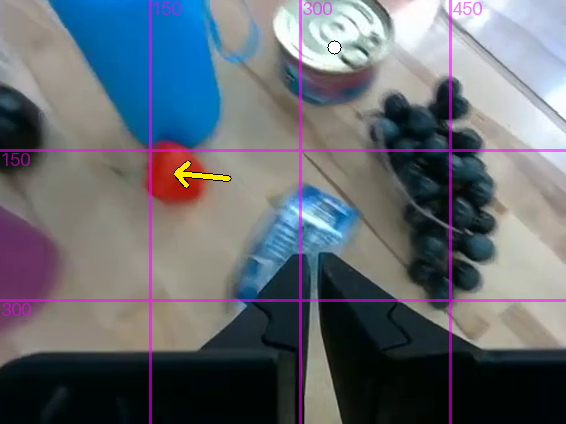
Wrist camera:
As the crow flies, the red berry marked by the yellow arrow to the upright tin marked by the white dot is 14.2 cm.
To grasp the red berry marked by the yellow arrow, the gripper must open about 3.8 cm.
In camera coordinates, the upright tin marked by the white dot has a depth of 27.2 cm.
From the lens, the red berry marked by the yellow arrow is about 24.4 cm away.
